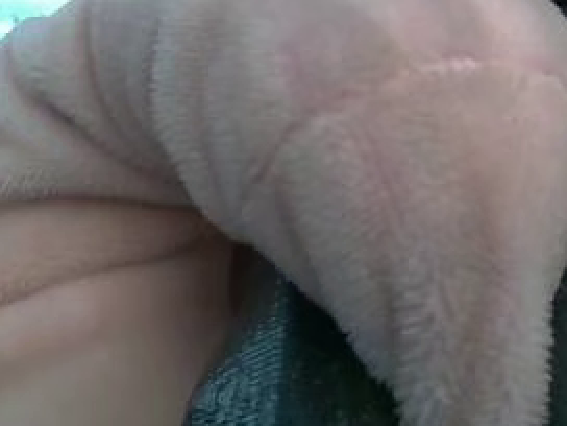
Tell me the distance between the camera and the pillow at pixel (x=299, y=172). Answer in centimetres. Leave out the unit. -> 6.1
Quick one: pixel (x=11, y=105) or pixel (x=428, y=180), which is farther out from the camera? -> pixel (x=11, y=105)
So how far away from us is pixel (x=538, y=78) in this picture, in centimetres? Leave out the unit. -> 6.2
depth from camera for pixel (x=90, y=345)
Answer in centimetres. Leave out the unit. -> 10.1
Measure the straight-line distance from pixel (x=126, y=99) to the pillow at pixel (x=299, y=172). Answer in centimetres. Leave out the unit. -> 3.5
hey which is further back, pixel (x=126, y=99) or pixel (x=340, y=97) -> pixel (x=126, y=99)
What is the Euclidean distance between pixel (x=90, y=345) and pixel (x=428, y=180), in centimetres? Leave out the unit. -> 5.7
